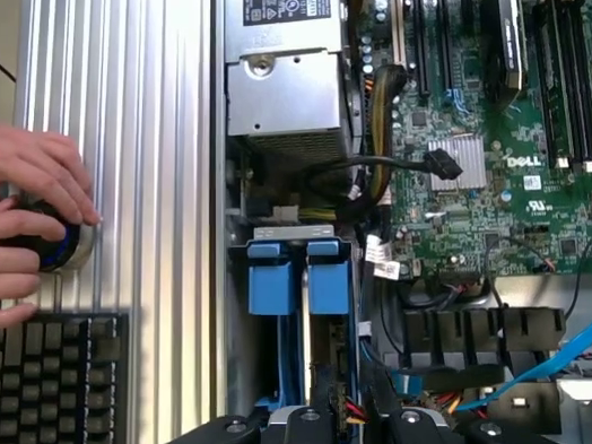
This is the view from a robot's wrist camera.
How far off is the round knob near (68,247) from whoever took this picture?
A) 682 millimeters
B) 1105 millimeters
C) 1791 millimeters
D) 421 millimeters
D) 421 millimeters
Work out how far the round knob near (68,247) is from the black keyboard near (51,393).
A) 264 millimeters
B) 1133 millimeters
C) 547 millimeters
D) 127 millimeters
D) 127 millimeters
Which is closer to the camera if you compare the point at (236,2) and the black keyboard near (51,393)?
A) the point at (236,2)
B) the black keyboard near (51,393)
A) the point at (236,2)
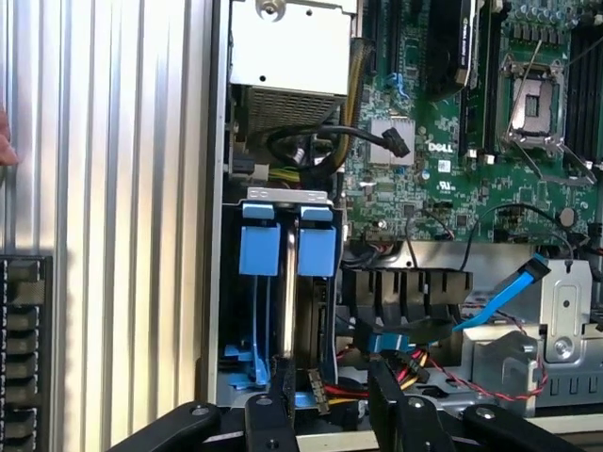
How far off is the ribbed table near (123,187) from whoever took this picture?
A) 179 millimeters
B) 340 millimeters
B) 340 millimeters
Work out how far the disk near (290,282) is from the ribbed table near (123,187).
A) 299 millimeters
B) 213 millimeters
B) 213 millimeters
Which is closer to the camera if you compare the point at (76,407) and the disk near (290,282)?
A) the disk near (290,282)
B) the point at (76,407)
A) the disk near (290,282)
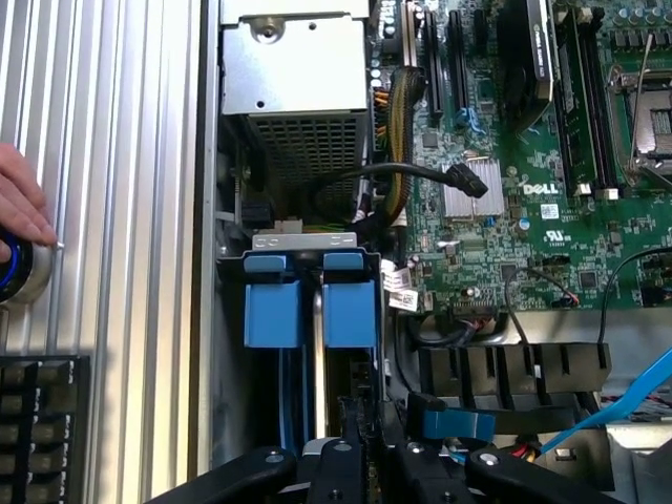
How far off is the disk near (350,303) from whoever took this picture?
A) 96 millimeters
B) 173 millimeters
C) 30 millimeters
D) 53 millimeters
B) 173 millimeters
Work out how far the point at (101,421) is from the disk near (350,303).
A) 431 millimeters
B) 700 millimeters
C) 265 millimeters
C) 265 millimeters
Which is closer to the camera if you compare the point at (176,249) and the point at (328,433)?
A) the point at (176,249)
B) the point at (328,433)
B) the point at (328,433)
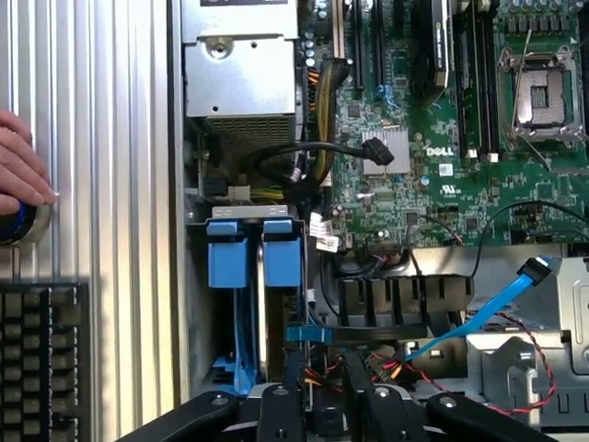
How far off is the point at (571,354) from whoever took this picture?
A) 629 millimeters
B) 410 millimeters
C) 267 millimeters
C) 267 millimeters
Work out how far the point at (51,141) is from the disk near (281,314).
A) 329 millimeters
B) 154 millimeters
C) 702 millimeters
A) 329 millimeters
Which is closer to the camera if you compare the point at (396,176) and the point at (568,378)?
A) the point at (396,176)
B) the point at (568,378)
B) the point at (568,378)
